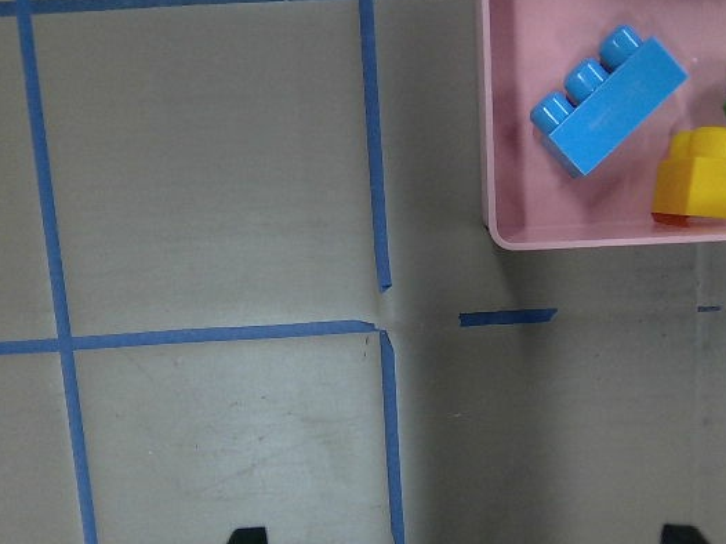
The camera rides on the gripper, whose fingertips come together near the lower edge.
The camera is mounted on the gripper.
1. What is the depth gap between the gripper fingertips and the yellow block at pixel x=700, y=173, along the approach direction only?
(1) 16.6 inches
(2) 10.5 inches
2
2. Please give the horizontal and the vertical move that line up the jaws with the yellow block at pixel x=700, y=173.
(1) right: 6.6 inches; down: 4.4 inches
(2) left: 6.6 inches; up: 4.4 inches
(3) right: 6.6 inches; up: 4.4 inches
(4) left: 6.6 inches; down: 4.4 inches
3
